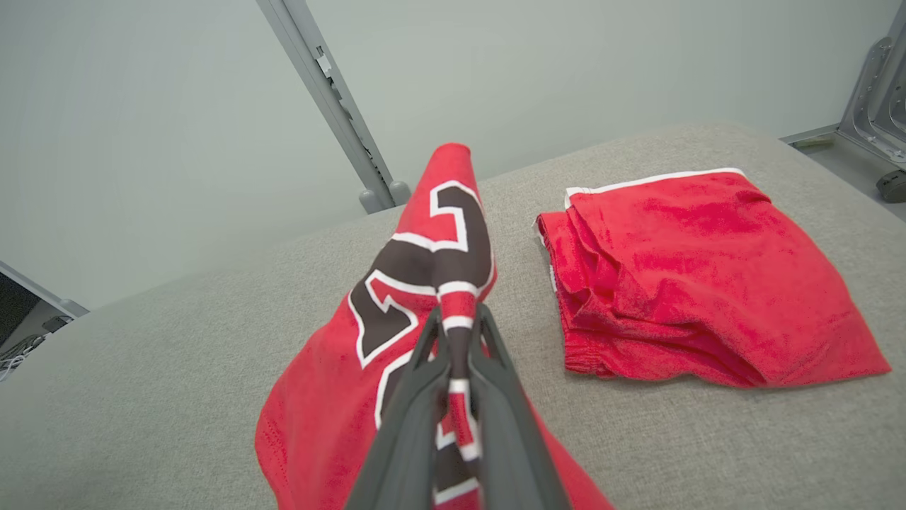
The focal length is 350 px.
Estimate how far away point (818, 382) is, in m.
0.166
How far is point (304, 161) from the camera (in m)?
0.703
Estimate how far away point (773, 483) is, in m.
0.148
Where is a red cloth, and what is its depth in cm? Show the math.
Location: (703, 292)
Edges: (558, 301), (834, 268)
Size in pixels = √((834 − 558)² + (301 − 268)²) = 278 px
Actual size ≈ 14.6 cm
Distance = focal length × actual size / size in pixels = 350 × 14.6 / 278 = 18.4 cm
